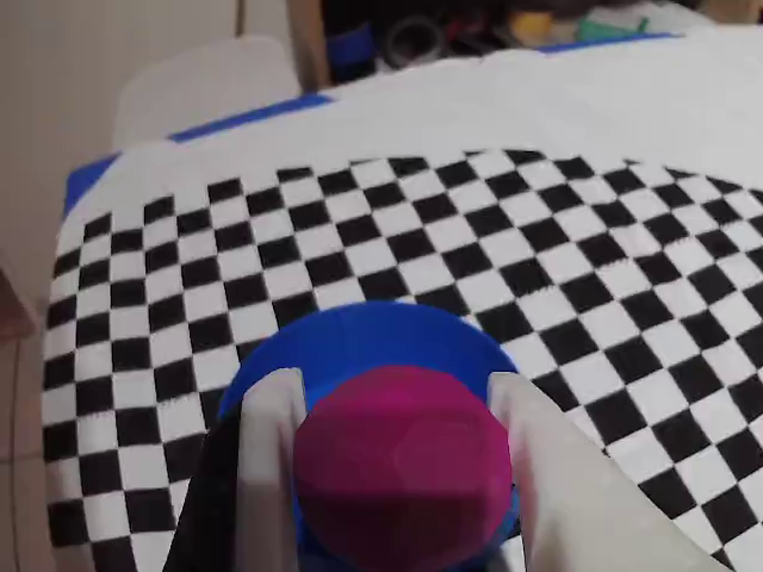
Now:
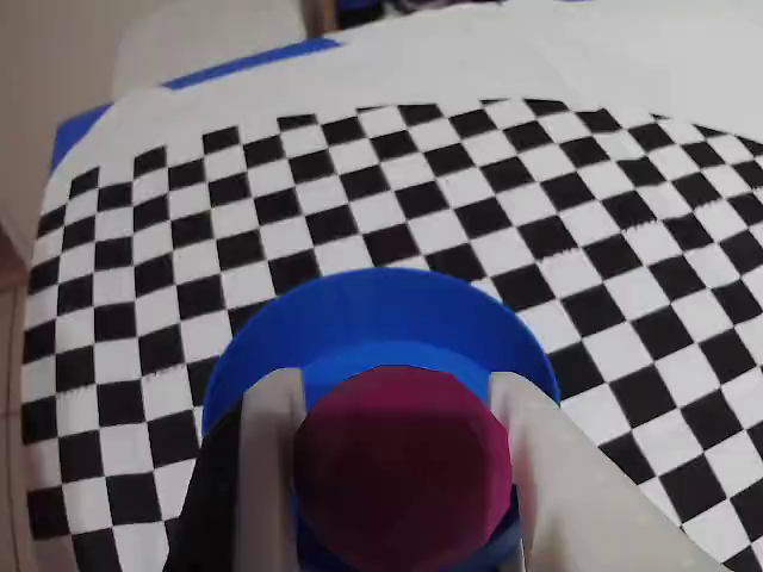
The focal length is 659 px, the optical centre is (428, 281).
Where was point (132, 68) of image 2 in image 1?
[132, 120]
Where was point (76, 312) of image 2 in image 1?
[94, 345]
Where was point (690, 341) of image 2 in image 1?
[660, 366]
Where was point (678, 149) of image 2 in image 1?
[649, 192]
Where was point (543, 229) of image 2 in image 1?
[522, 270]
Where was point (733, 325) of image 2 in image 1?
[701, 351]
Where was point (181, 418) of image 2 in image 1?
[195, 440]
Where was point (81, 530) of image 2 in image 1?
[100, 538]
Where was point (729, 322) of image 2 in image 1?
[696, 348]
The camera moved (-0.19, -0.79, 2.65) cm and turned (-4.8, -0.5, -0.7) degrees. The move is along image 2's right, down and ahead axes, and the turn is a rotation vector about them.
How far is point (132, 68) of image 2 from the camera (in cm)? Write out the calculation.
In image 1: (132, 120)
Lens distortion: too large to triangulate
Estimated depth ≈ 79.3 cm
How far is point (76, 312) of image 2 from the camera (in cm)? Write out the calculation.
In image 1: (94, 345)
Lens distortion: too large to triangulate
Estimated depth ≈ 25.1 cm
